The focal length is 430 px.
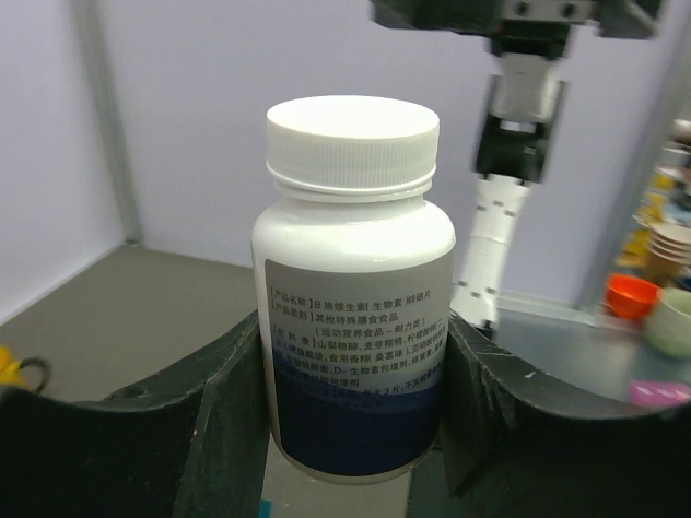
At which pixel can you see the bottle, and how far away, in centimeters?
(352, 269), 8.5 centimeters

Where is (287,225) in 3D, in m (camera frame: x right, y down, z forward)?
(-0.012, -0.007, 0.091)

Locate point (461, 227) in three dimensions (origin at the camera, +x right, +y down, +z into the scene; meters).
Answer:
(0.225, -0.060, 0.820)

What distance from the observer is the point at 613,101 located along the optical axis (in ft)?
2.161

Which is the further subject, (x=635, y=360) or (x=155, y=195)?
(x=155, y=195)

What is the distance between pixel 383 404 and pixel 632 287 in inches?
36.18

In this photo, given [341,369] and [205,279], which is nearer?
[341,369]

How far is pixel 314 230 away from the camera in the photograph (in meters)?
0.088

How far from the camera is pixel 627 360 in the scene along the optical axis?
72.2cm

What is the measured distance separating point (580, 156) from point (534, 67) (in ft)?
1.328

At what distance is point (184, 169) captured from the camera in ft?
3.013

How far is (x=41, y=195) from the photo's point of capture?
2.610ft

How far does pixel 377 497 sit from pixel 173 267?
63.2 centimetres

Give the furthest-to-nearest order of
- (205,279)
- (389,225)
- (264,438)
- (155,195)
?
(155,195) > (205,279) > (264,438) > (389,225)

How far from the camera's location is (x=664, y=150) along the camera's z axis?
664 mm

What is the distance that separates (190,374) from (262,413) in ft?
0.124

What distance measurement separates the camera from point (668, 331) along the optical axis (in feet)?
2.355

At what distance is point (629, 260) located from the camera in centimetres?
93.6
